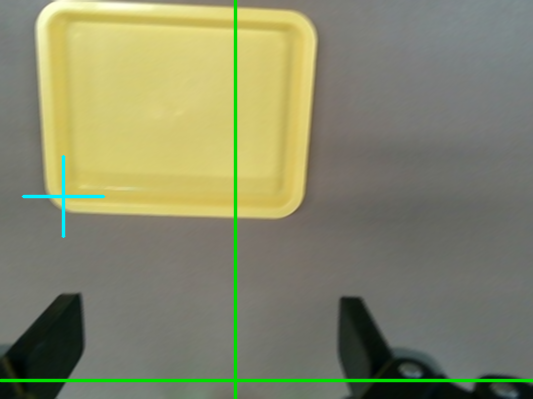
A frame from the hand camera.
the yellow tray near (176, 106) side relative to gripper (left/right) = left
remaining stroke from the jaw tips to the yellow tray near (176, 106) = 41.6cm
